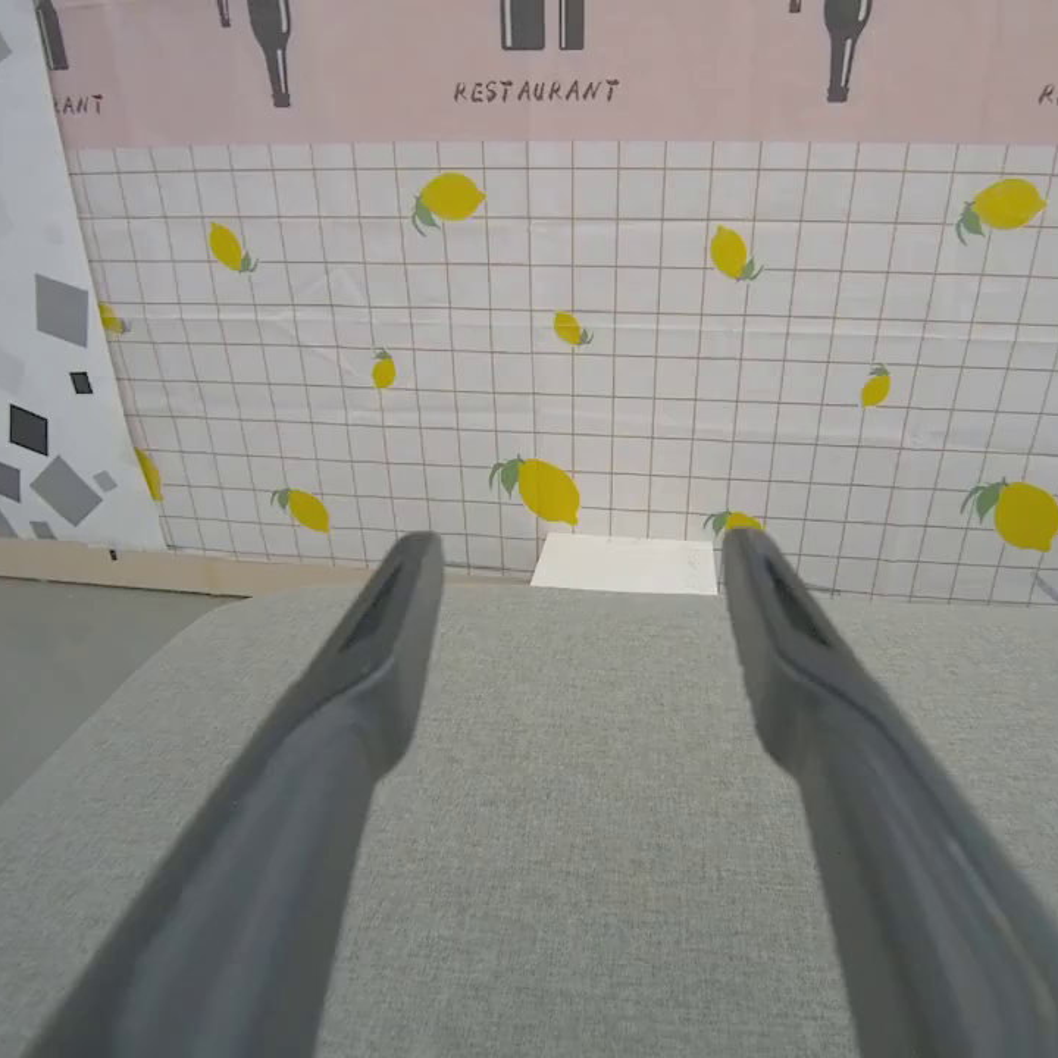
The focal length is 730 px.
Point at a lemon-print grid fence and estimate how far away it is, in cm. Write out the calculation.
Pixel: (698, 416)
Endpoints: (624, 533), (634, 142)
Span in the image = √((634 − 624)² + (533 − 142)²) = 391 px
Real span ≈ 46.2 cm
Depth = focal length × real span / span in the image = 730 × 46.2 / 391 = 86.3 cm
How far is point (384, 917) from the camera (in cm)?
24.3
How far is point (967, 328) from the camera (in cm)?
79.4
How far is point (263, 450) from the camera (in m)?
0.98
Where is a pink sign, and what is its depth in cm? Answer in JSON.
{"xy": [182, 71], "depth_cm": 79.3}
